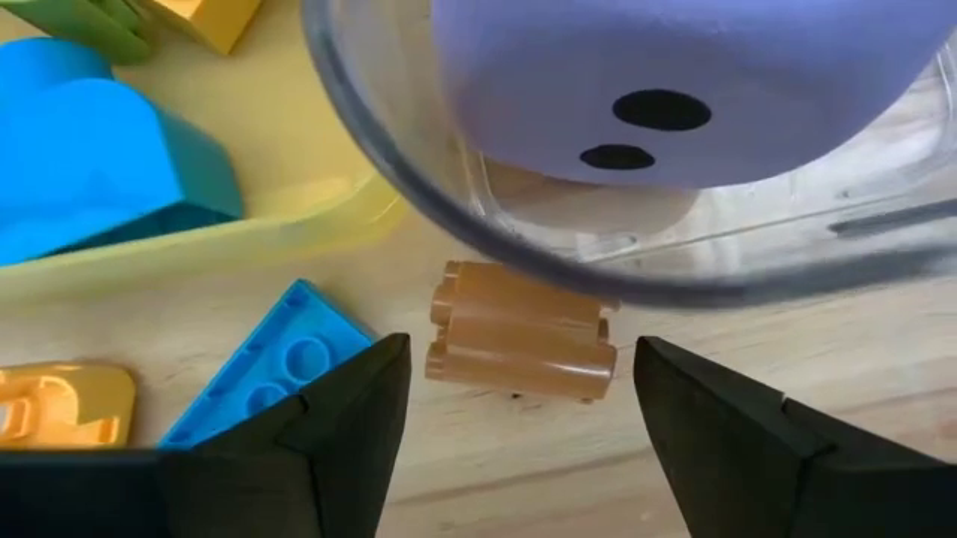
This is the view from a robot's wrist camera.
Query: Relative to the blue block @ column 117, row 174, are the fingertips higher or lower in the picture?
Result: Lower
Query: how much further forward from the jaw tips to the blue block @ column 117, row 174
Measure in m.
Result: Approx. 0.015 m
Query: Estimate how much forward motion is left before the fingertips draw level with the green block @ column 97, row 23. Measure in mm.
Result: Approx. 49 mm
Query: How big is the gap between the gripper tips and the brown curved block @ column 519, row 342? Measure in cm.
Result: Approx. 0.3 cm
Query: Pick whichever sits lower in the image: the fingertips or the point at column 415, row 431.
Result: The point at column 415, row 431
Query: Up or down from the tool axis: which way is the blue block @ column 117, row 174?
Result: Up
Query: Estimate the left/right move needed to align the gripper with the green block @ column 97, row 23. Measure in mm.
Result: Left 113 mm
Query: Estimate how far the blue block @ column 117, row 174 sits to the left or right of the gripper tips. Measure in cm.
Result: Left 9.3 cm
